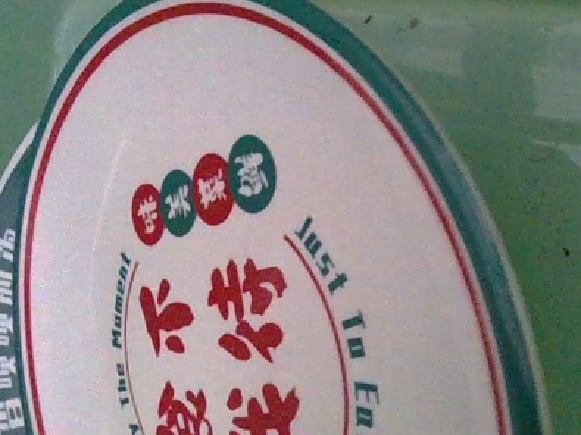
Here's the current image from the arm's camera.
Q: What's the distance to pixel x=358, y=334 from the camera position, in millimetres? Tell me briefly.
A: Roughly 83mm from the viewpoint.
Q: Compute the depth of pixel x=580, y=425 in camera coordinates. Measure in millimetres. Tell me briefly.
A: The depth is 128mm.
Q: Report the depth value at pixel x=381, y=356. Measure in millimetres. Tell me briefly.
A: Around 80mm.
